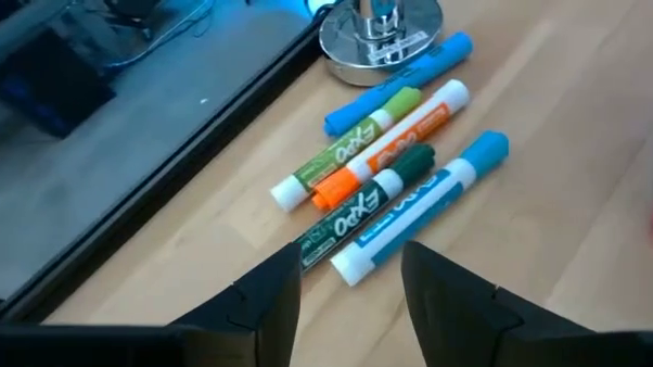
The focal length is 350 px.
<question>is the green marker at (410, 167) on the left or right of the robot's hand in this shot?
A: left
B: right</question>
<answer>B</answer>
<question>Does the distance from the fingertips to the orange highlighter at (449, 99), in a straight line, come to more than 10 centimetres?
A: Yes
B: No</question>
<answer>A</answer>
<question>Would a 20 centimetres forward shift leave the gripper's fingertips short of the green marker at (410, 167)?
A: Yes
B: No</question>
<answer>B</answer>
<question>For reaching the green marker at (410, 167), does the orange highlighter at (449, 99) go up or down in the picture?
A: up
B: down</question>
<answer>B</answer>
